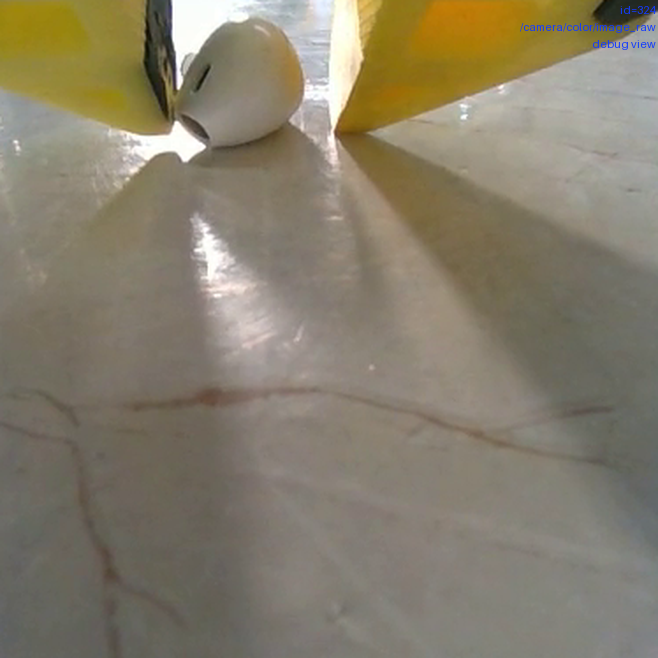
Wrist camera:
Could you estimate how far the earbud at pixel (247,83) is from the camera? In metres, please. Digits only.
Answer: 0.083
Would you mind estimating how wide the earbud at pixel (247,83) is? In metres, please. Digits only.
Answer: 0.017
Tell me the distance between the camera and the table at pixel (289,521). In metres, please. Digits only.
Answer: 0.037
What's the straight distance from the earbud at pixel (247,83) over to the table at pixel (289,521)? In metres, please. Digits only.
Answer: 0.062
